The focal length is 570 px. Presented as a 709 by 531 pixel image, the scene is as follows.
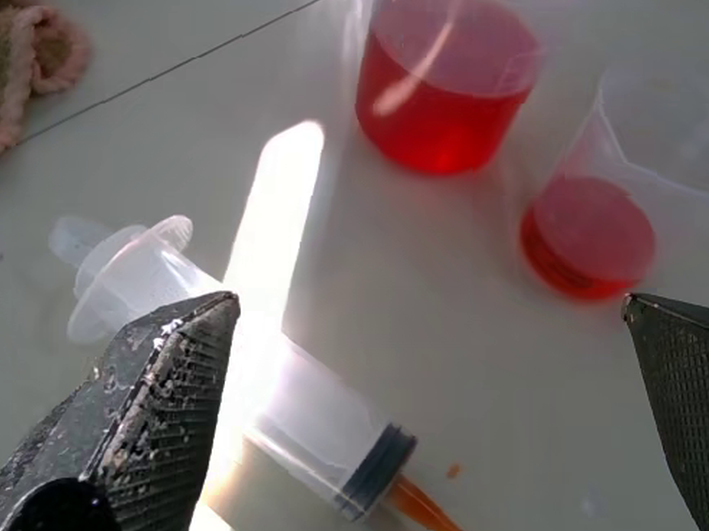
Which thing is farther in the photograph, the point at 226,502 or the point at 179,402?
the point at 226,502

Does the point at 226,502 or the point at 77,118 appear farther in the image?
the point at 77,118

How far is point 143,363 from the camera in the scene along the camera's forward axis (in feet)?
0.231

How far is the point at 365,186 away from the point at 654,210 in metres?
0.139

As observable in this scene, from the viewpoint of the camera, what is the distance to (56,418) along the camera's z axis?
0.066 metres

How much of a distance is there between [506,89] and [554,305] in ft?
0.343

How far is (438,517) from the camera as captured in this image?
199mm

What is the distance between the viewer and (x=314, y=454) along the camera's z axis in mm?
191

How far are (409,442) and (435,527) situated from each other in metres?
0.036

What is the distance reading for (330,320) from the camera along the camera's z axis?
9.83 inches

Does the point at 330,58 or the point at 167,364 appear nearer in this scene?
the point at 167,364

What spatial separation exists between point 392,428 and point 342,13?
29.1cm

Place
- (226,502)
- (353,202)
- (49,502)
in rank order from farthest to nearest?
(353,202), (226,502), (49,502)

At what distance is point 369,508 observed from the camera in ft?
0.607

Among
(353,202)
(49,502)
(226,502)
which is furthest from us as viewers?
(353,202)

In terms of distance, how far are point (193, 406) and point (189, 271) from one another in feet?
0.481

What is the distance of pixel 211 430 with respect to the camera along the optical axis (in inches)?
3.39

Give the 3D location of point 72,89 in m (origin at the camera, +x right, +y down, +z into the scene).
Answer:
(-0.148, -0.093, 0.305)

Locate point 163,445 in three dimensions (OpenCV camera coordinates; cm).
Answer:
(-2.3, 2.2, 7.0)

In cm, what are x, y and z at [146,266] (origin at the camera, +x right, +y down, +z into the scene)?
(-7.6, 0.1, 21.4)

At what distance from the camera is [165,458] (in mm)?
70

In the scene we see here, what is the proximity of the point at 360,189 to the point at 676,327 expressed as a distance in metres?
0.223

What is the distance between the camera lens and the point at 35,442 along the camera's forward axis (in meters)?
0.064
